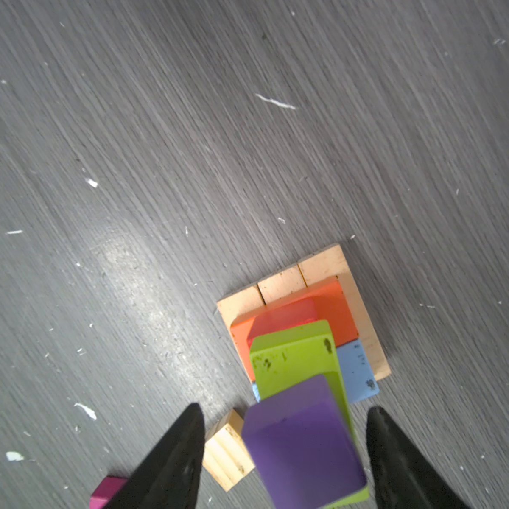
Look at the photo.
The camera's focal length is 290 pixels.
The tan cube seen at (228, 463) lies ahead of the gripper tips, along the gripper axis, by 0.037 meters.
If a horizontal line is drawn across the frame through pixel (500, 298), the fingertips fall below it.
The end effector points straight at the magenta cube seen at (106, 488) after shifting 0.111 meters to the left and 0.115 meters down.
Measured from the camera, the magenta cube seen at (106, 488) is 0.178 meters away.
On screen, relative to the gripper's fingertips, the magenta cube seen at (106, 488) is lower.
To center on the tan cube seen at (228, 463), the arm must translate left.
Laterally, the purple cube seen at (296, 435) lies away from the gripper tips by 0.004 meters to the right.
